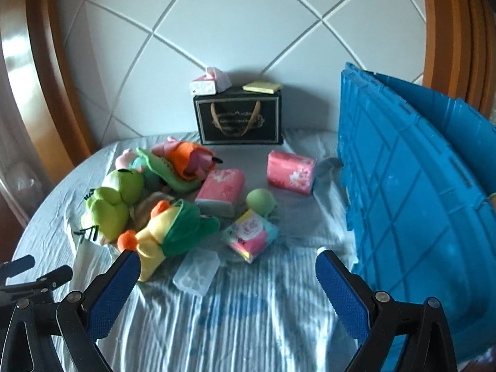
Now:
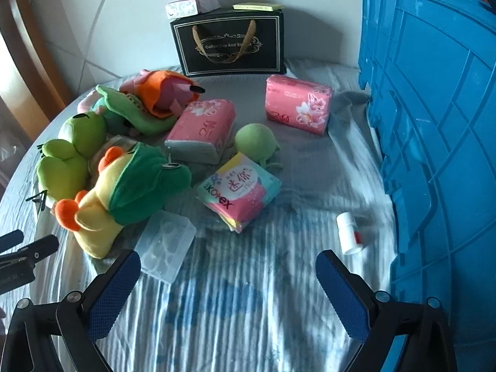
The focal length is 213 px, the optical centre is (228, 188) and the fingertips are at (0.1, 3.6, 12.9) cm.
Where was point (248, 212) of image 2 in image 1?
[257, 248]
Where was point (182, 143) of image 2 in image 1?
[209, 202]
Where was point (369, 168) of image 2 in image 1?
[342, 216]
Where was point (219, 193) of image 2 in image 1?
[237, 235]
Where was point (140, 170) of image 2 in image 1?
[187, 217]
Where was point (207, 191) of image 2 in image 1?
[229, 234]
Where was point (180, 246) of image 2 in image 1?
[209, 272]
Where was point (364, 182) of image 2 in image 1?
[338, 226]
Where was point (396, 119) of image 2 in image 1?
[352, 182]
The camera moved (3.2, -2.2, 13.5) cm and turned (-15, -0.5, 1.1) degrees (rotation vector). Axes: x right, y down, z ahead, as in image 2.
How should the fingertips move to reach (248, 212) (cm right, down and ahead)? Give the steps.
In image 1: (257, 248)
Lens distortion: too large to triangulate
Depth by eye: about 24.7 cm
Right of the camera = (x - centre x) * depth / focal length = (248 - 228) * 24.7 / 213 = 2.3 cm
Down from the camera = (y - centre y) * depth / focal length = (212 - 188) * 24.7 / 213 = 2.8 cm
From the fingertips = (right, down, depth) - fingertips = (2.3, 2.8, 24.7) - (0.1, 3.6, 12.9) = (2.2, -0.8, 11.8) cm
If I closed now, would that point be between the fingertips? no
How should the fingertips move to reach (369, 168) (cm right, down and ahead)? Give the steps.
In image 1: (342, 216)
Lens distortion: too large to triangulate
Depth by eye: about 27.0 cm
Right of the camera: about 21.3 cm
Down from the camera: about -3.1 cm
From the fingertips = (right, down, depth) - fingertips = (21.3, -3.1, 27.0) - (0.1, 3.6, 12.9) = (21.2, -6.7, 14.1) cm
If I closed now, would that point be between the fingertips? no
